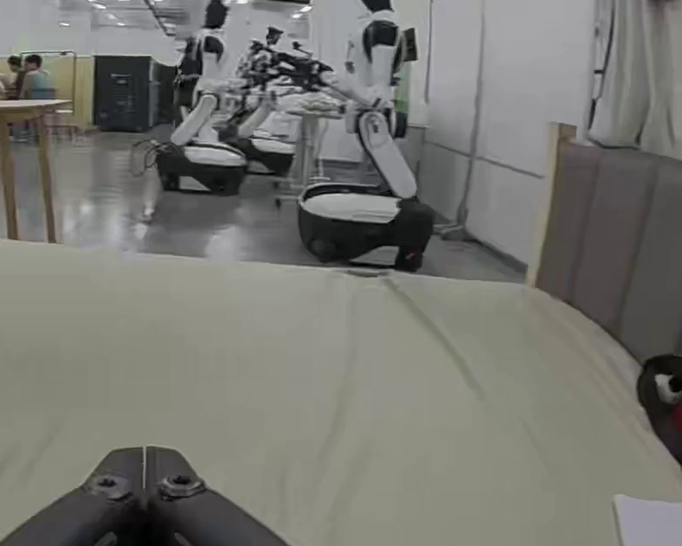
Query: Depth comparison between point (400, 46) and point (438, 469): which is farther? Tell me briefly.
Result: Of point (400, 46) and point (438, 469), the one with the larger depth is point (400, 46).
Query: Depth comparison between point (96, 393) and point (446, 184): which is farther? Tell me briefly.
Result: Of point (96, 393) and point (446, 184), the one with the larger depth is point (446, 184).
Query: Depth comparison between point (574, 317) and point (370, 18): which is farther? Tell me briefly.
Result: Of point (574, 317) and point (370, 18), the one with the larger depth is point (370, 18).
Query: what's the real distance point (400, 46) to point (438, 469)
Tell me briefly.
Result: Taking depth into account, point (400, 46) and point (438, 469) are 2.19 m apart.
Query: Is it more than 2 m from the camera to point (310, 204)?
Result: yes
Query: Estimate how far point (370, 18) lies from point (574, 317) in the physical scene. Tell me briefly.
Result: The Euclidean distance from point (574, 317) to point (370, 18) measures 1.87 m.
